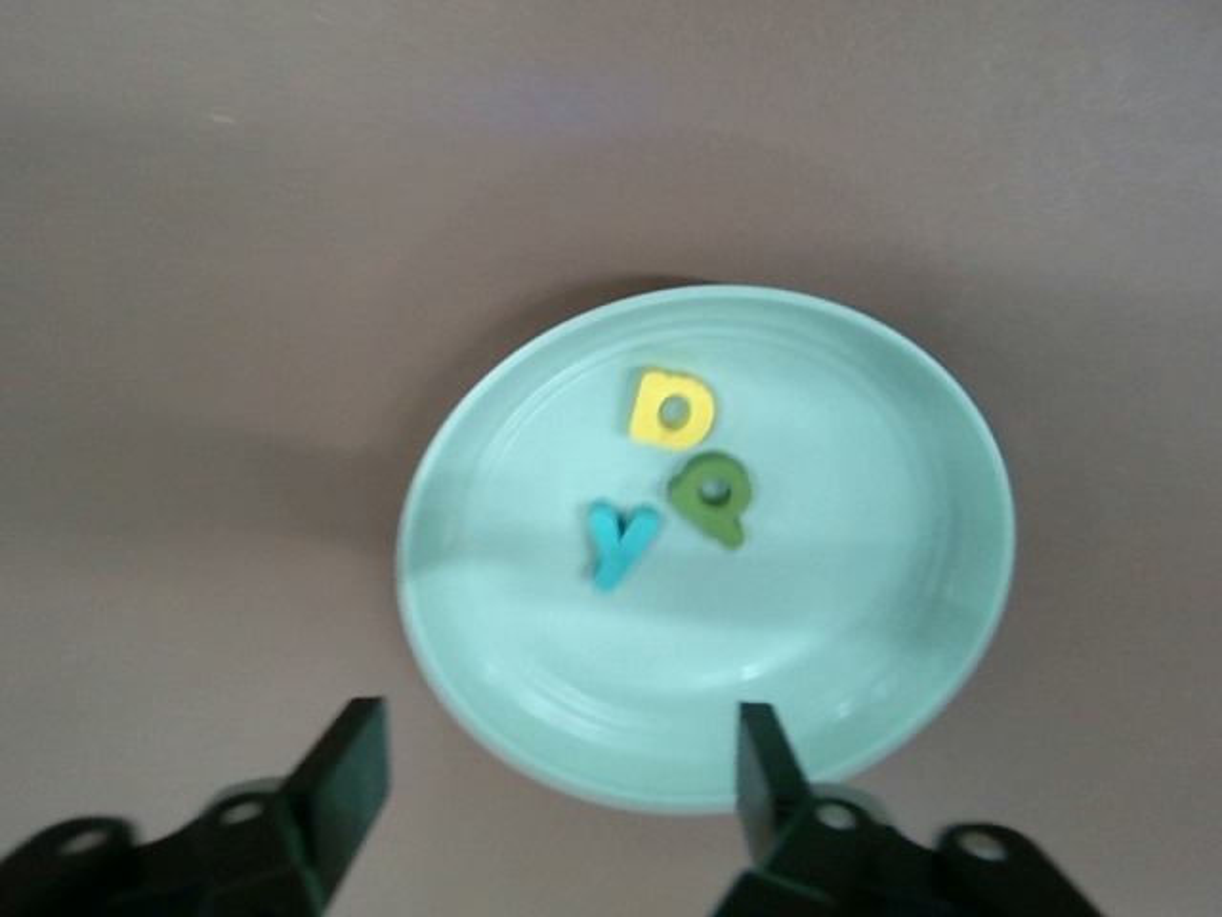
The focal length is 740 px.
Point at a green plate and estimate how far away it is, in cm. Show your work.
Pixel: (955, 575)
Edge pixels: (406, 628), (1003, 466)
Apparent span = √((1003 - 406)² + (628 - 466)²) = 619 px
Real span ≈ 19.8 cm
Distance = focal length · real span / apparent span = 740 · 19.8 / 619 = 23.7 cm
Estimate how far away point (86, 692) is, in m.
0.288
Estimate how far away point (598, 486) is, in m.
0.250
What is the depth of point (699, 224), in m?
0.220
